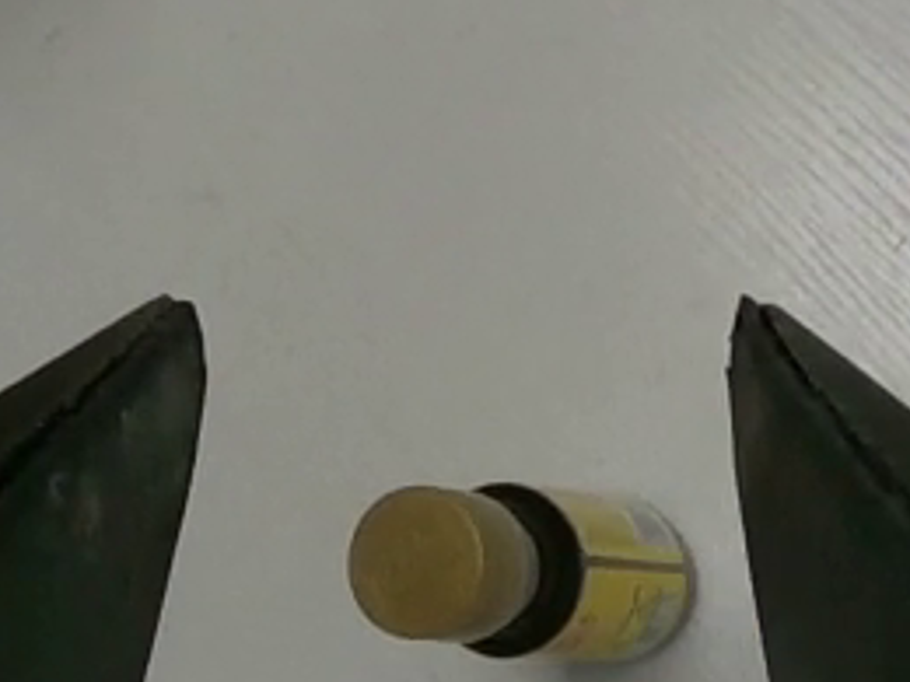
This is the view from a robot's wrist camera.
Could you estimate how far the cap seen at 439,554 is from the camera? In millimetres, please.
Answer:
The z-distance from the camera to the cap seen at 439,554 is 255 millimetres.
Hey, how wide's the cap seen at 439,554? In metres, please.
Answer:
The real width of the cap seen at 439,554 is roughly 0.027 metres.
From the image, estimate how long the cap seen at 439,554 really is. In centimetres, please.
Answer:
At full length, the cap seen at 439,554 measures close to 3.7 centimetres.
